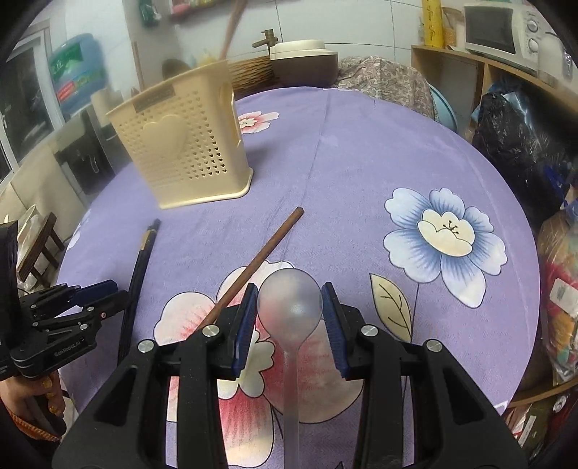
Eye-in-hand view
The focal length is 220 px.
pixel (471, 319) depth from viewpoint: 11.7 centimetres.
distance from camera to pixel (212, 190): 24.9 centimetres.
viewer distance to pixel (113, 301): 14.6 centimetres.
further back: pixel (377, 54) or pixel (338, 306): Pixel (377, 54).
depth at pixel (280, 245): 19.7 centimetres.
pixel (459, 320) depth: 12.1 centimetres.
